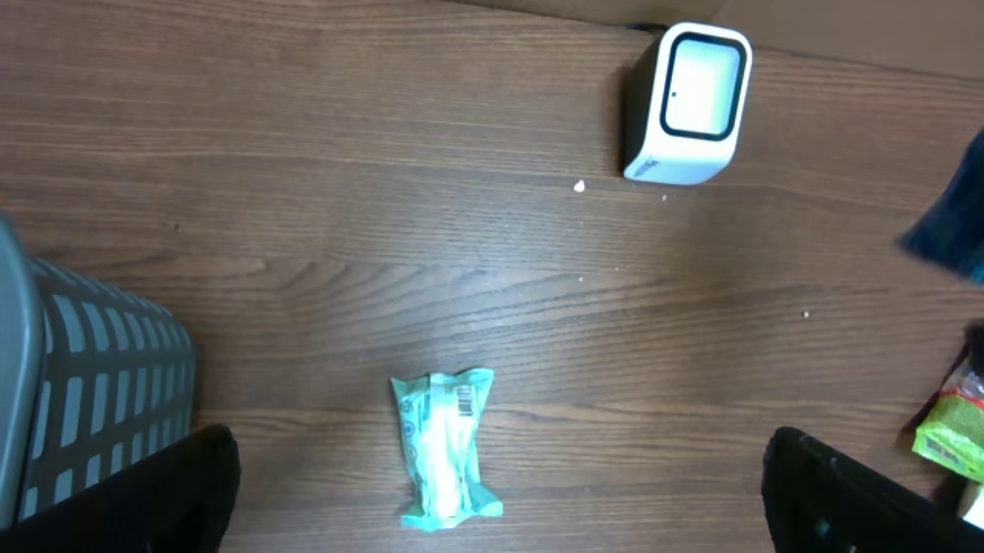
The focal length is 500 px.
How far are the pincers' tips from the teal packet @ 442,398? Measure in m. Reply in plain English.
Answer: The gap is 0.317 m.
